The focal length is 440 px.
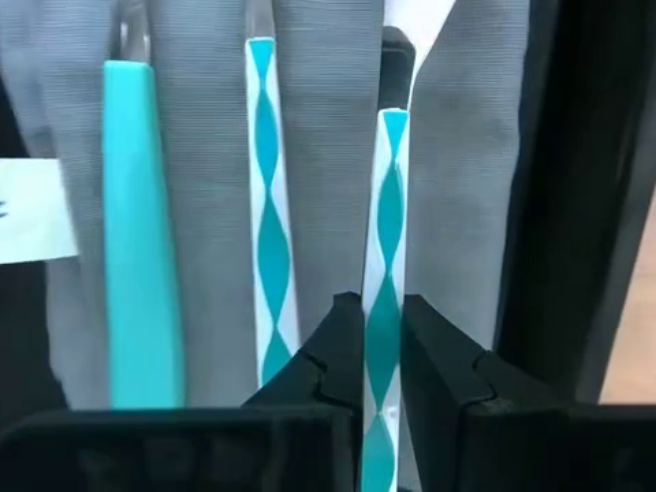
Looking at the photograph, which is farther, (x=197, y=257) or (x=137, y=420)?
(x=197, y=257)

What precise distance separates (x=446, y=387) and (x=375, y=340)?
0.129ft

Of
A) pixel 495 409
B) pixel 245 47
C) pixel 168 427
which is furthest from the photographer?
pixel 245 47

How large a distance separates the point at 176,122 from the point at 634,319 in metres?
0.144

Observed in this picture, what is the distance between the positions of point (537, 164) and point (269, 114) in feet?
0.238

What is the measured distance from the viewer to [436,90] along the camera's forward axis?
11.0cm

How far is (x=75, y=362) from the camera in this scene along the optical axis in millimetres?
129

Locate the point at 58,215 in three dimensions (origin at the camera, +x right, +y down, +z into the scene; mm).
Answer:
(-68, -8, 114)

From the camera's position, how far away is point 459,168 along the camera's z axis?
0.381 ft

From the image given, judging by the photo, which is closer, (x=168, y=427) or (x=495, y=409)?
(x=168, y=427)

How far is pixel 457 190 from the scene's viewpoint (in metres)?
0.118

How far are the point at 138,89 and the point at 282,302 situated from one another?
6.2 centimetres

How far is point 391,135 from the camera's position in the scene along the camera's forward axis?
109mm

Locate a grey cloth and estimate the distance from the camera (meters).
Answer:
[201, 152], 0.113 meters

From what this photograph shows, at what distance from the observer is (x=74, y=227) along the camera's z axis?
4.59 inches

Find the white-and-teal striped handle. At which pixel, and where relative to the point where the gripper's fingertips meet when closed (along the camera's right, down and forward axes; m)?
[384,321], offset (-0.001, 0.000, 0.000)

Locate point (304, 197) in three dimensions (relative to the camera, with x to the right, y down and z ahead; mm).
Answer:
(-6, -13, 116)

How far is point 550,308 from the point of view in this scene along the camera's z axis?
0.124 metres

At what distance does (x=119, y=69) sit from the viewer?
4.16 inches
